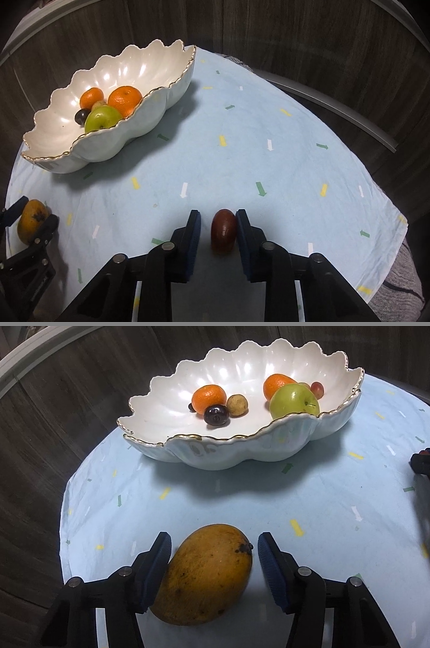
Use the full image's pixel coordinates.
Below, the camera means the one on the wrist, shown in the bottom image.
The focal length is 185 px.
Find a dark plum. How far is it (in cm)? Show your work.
Pixel: (216, 414)
Opposite edges: (203, 415), (229, 415)
Span in pixels = 229 - 203 = 26 px
True span ≈ 2.9 cm
Distance = focal length × true span / span in pixels = 185 × 2.9 / 26 = 20.6 cm
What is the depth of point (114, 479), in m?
0.224
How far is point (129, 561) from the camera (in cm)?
14.1
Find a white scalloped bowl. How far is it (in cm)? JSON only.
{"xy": [234, 452], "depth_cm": 11.5}
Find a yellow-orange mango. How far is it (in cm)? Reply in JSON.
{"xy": [205, 573], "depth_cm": 8.9}
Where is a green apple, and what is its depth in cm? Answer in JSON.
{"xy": [294, 402], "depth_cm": 13.4}
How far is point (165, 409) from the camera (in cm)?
24.4
